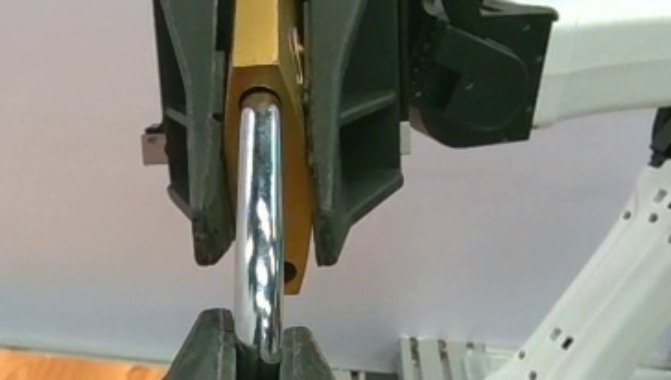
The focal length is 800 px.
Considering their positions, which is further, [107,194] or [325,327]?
[325,327]

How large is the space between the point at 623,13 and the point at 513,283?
488 mm

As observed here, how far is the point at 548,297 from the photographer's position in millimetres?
835

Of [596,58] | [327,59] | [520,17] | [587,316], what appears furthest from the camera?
[587,316]

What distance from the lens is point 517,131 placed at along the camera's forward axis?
1.128 feet

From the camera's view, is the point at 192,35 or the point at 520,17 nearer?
the point at 192,35

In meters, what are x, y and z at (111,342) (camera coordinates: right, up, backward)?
(-0.250, -0.169, -0.860)

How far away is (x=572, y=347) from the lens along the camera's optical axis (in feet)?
1.60

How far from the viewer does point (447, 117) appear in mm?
320

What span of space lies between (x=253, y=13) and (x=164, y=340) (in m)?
0.75

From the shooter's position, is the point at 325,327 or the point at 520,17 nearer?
the point at 520,17

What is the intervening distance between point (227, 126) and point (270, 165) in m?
0.02

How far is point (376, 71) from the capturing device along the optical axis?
21.1 cm

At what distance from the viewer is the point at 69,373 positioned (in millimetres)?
743

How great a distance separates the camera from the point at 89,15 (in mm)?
720

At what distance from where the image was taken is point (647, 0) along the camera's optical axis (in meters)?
0.39

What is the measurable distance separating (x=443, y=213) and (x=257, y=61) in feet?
2.18

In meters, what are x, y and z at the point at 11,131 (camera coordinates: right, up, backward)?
(-0.319, 0.057, -0.763)

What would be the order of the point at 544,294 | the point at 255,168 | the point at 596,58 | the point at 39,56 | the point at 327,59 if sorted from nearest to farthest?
the point at 255,168, the point at 327,59, the point at 596,58, the point at 39,56, the point at 544,294

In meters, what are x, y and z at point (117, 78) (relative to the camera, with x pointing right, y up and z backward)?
(-0.207, 0.105, -0.743)

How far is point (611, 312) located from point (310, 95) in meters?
0.36

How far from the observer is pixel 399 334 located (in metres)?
0.85

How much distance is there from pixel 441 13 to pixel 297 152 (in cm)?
17.9
